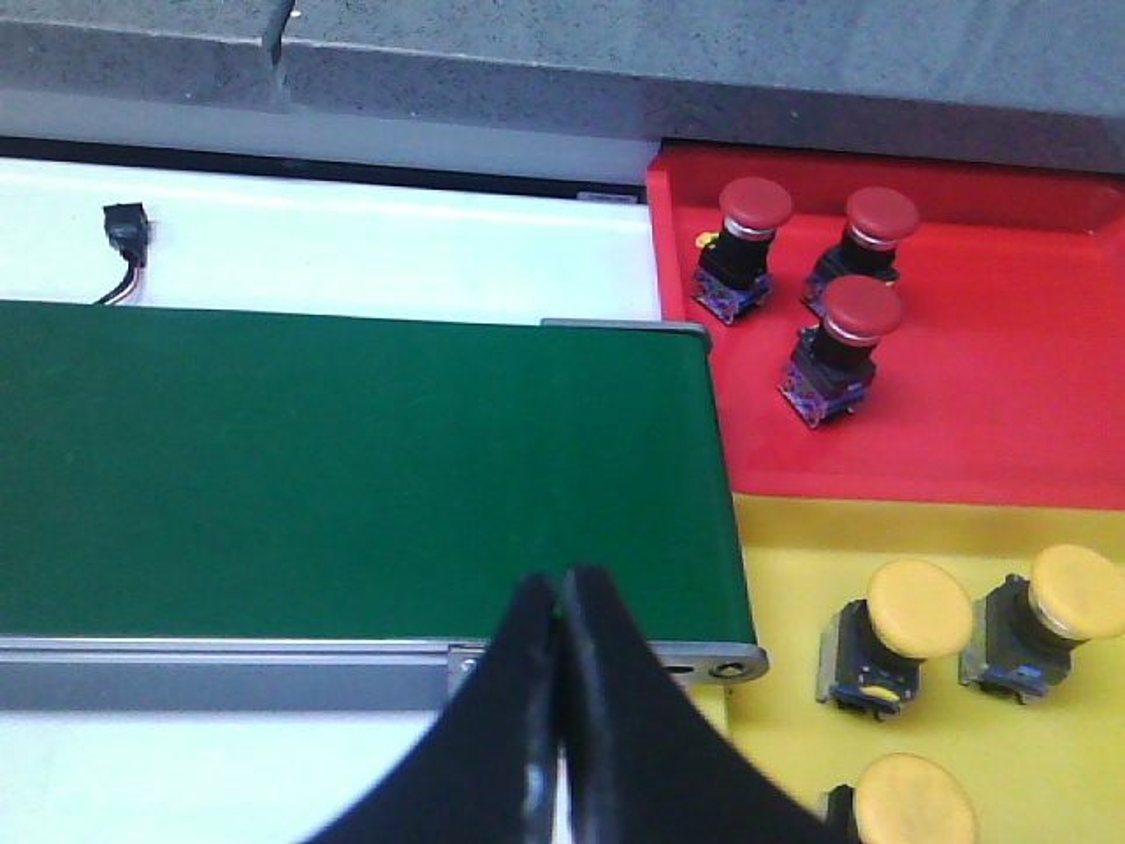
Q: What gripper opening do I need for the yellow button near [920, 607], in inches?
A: 1.4in.
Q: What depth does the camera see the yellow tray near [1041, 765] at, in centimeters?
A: 35.6cm.
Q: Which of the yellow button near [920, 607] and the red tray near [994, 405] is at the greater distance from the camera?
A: The red tray.
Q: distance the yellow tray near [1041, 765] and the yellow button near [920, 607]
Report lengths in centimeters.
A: 11.1cm.
